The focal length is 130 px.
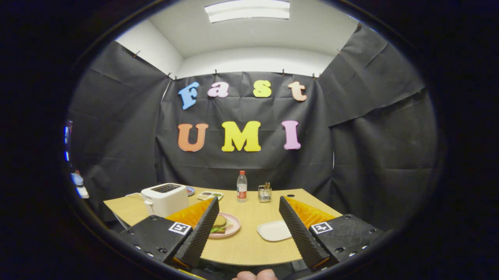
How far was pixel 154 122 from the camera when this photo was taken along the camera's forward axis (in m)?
0.981

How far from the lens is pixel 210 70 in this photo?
1.338 m

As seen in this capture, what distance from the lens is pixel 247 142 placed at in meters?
1.127

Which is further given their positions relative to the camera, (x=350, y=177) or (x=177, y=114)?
(x=177, y=114)

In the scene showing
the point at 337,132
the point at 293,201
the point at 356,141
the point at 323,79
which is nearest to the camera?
the point at 293,201

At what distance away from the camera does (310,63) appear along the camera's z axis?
1.421 metres

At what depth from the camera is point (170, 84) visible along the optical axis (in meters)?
1.141

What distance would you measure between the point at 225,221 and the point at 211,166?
28.75 inches

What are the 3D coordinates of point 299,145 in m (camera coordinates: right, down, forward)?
(0.432, 0.039, 1.108)

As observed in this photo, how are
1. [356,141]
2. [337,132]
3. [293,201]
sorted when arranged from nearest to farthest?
[293,201], [356,141], [337,132]

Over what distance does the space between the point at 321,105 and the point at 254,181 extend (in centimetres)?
109.3

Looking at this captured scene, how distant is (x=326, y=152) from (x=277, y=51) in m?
1.891

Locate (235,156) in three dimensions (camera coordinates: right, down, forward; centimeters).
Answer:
(-15.2, 15.2, 110.2)

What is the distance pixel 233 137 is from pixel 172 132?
2.070 feet

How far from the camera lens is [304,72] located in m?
1.332

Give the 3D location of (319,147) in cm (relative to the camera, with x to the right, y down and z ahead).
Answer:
(62.6, 6.0, 106.4)

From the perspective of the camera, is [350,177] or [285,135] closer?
[350,177]

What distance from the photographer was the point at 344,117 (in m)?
0.822

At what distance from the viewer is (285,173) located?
1087 mm

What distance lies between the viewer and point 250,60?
1457 millimetres

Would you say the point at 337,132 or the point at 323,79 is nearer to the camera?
the point at 337,132

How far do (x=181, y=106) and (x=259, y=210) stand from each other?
1.327 m

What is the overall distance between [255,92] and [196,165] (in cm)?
101.4
